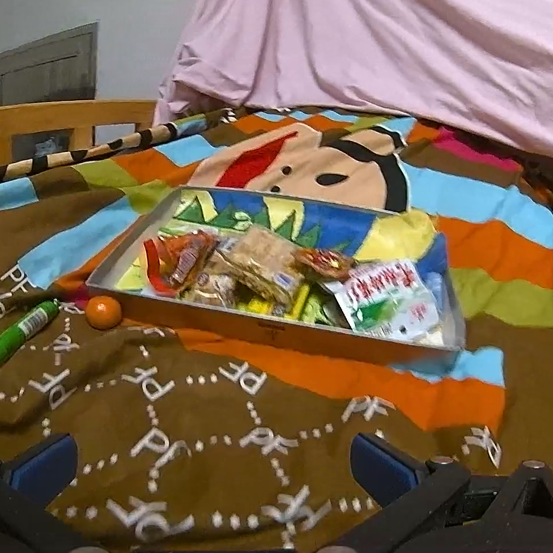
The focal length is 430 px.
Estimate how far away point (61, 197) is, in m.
0.473
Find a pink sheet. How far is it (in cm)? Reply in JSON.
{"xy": [436, 28], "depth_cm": 53.7}
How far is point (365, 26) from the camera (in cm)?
65.3
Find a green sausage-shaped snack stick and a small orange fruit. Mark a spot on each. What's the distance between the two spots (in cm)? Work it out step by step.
Green sausage-shaped snack stick: pixel (11, 340), depth ≈ 30.7 cm
Small orange fruit: pixel (103, 313), depth ≈ 36.5 cm
Gap across the image ≈ 6.6 cm
Depth gap = 36.5 − 30.7 = 5.8 cm
Distance = √(gap across the image² + depth gap²) = √(6.6² + 5.8²) = 8.8 cm
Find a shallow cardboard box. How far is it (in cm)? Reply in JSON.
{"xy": [266, 332], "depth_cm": 35.5}
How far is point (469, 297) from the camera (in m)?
0.401
